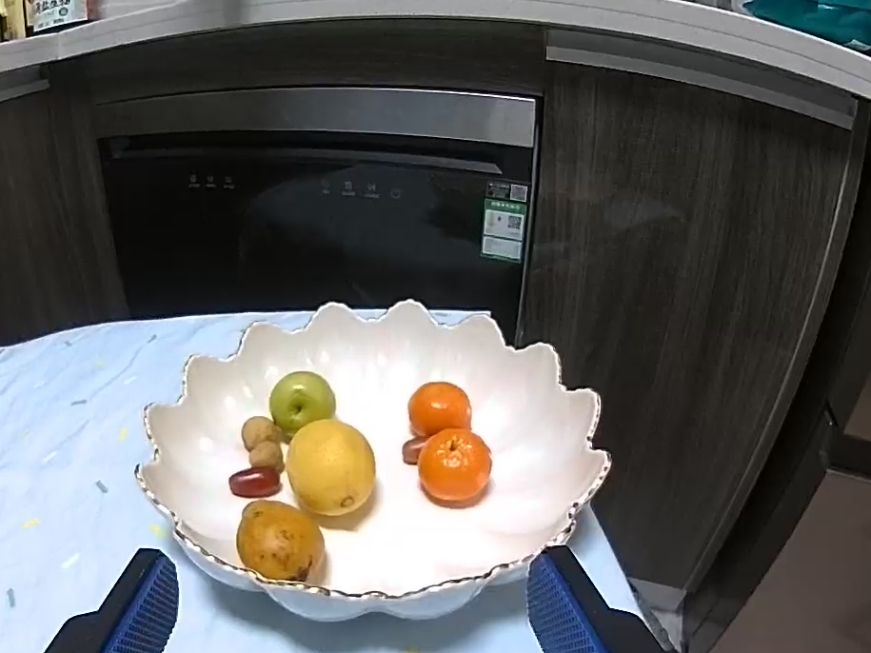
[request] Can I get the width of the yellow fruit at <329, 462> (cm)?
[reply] ~5.2 cm
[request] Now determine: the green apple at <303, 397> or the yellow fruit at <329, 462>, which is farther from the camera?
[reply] the green apple
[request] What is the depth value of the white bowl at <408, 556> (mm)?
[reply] ~334 mm
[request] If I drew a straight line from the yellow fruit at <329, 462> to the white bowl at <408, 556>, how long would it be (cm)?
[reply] ~7.2 cm
